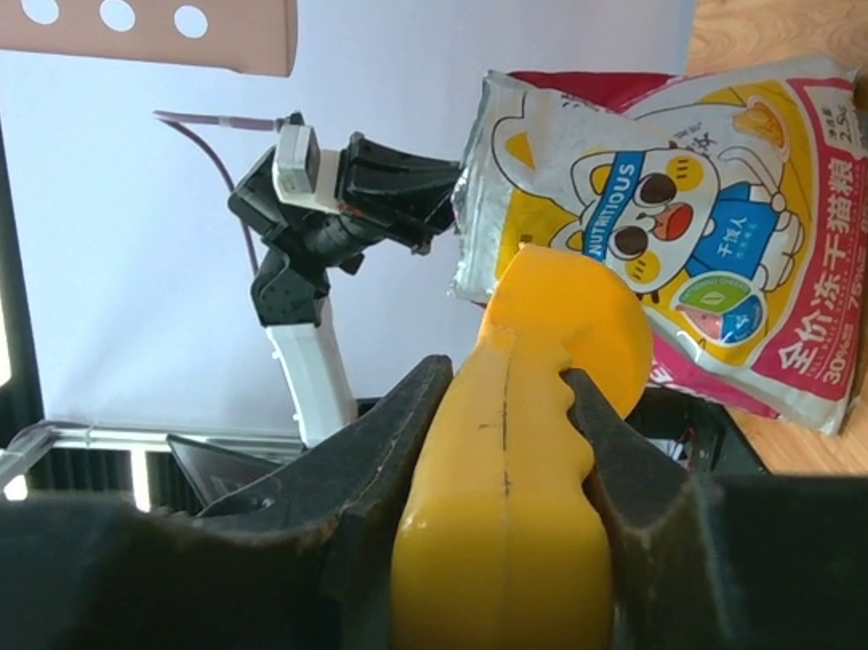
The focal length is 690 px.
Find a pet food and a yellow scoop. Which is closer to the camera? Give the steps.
Pet food: pixel (692, 178), depth ≈ 41.1 cm
Yellow scoop: pixel (498, 575), depth ≈ 7.0 cm
Comparison: 7.0 < 41.1
Closer to the camera: yellow scoop
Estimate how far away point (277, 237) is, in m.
0.634
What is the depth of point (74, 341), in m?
1.029
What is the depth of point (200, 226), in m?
0.988
